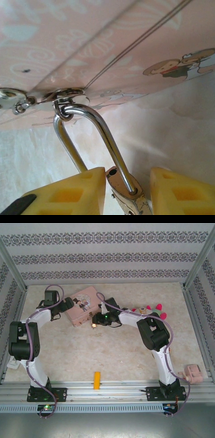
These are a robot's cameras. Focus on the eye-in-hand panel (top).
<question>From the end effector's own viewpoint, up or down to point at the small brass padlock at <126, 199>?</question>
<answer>Head down to aim at the small brass padlock at <126, 199>.</answer>
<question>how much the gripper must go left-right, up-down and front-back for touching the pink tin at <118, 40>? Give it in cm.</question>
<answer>0.3 centimeters left, 6.9 centimeters up and 2.1 centimeters back to get there.</answer>
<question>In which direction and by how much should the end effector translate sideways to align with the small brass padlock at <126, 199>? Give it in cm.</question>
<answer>0.1 centimeters left, more or less.</answer>
